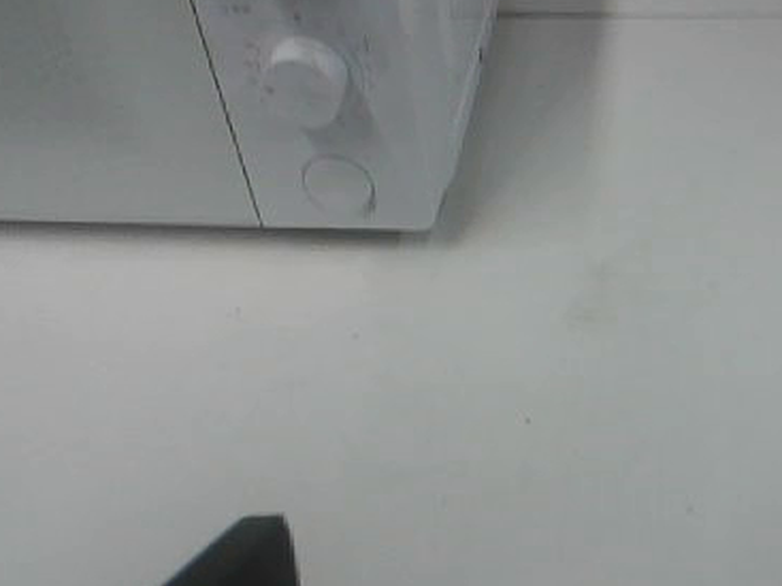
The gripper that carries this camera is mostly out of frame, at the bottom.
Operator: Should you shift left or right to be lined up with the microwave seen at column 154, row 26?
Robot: Left.
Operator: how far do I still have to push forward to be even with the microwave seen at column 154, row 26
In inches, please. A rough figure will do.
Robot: Approximately 16 in.
